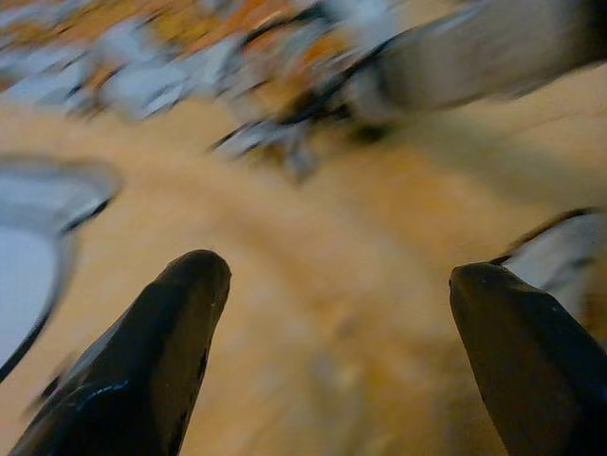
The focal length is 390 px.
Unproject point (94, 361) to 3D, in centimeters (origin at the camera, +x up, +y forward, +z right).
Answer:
(-2.0, 5.9, -3.3)

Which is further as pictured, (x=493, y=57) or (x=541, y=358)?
(x=493, y=57)

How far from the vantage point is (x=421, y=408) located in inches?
6.66

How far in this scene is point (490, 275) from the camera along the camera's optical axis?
0.286 feet

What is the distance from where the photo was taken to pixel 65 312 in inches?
6.73

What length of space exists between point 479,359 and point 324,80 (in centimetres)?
26.5

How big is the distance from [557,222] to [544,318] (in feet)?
0.693

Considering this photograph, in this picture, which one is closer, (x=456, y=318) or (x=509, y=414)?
(x=509, y=414)

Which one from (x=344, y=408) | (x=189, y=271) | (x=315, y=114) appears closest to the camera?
(x=189, y=271)

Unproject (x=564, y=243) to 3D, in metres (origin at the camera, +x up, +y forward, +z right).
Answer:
(-0.008, 0.240, 0.159)

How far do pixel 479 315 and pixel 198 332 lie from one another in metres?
0.061

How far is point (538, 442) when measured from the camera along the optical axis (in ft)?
0.218

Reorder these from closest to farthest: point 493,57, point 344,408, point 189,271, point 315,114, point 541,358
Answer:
point 541,358 → point 189,271 → point 344,408 → point 493,57 → point 315,114

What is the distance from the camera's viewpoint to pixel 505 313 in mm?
76

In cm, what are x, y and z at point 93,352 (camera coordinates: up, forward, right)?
(-1.9, 6.2, -3.4)

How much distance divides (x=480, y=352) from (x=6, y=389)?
0.588 ft

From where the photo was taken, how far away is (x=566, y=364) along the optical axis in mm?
60

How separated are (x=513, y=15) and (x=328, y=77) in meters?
0.142

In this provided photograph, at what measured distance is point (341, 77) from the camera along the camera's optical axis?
0.975 feet

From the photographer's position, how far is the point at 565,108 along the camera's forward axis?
11.54 inches

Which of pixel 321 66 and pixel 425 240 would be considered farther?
pixel 321 66

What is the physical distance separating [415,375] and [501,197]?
0.139 m

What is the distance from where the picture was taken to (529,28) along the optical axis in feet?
0.631
